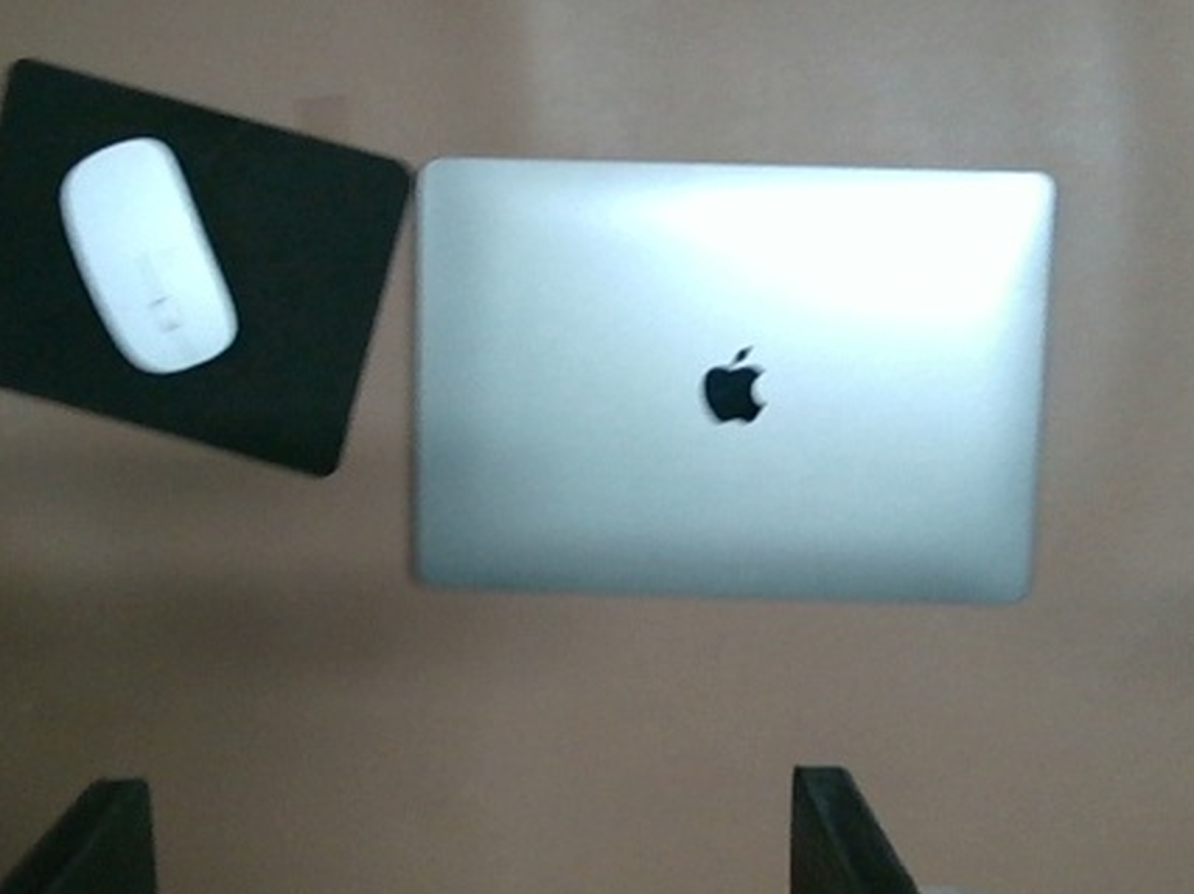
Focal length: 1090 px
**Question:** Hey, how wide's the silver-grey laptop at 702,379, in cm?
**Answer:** 20.9 cm

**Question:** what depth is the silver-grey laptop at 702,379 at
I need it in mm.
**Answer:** 527 mm

